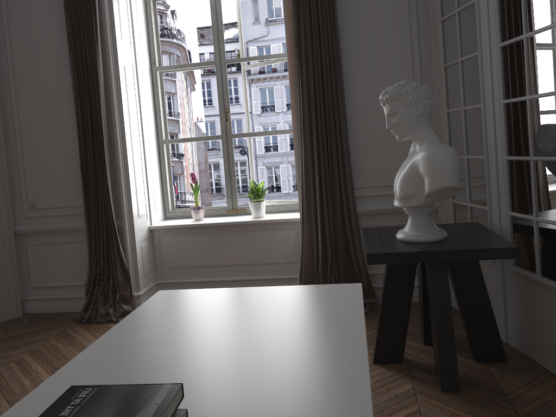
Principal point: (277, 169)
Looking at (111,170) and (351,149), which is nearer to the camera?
(351,149)

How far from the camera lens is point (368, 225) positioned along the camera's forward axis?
393 centimetres

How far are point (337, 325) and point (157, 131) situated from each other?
3.70 metres

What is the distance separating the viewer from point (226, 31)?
24.9 feet

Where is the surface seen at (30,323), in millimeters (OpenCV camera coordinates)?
(-2125, 1326, 4123)

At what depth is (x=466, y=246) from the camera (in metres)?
2.52

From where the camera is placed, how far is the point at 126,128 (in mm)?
4241

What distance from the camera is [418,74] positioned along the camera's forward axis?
12.5 feet

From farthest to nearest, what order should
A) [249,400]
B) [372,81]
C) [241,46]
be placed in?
[241,46] → [372,81] → [249,400]

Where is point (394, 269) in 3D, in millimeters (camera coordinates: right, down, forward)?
(689, 591, 2837)

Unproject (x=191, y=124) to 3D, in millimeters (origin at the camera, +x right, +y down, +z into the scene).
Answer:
(-1370, -724, 7641)

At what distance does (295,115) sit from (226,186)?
1.28 metres

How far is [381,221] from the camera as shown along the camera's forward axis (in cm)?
393

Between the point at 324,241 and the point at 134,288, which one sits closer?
the point at 324,241

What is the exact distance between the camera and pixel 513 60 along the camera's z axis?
273 cm

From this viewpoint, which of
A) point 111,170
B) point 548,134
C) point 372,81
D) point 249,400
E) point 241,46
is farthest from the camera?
point 241,46

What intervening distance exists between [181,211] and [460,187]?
107 inches

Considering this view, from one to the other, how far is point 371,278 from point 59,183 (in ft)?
9.45

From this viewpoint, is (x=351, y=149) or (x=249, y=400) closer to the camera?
(x=249, y=400)

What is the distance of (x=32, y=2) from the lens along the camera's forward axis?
14.0 ft

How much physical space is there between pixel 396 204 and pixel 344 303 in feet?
3.63

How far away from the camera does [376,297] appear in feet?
12.5

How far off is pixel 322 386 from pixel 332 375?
2.3 inches
